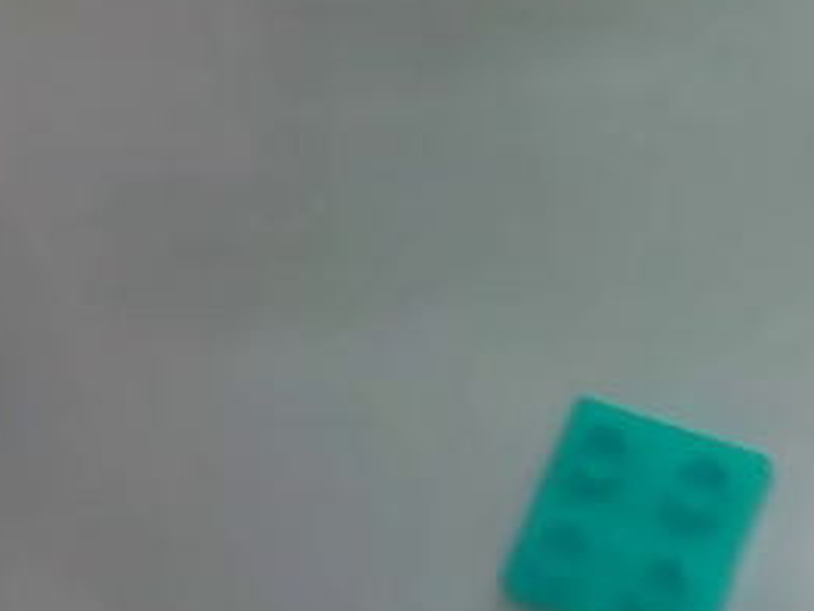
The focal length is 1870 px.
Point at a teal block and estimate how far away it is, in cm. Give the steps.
Pixel: (642, 513)
Edge pixels: (539, 495), (735, 561)
Apparent size = √((735 − 539)² + (561 − 495)²) = 207 px
True size ≈ 3.0 cm
Distance = focal length × true size ÷ apparent size = 1870 × 3.0 ÷ 207 = 27.1 cm
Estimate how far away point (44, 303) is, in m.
0.300
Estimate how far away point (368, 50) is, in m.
0.310
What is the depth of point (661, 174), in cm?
29.6
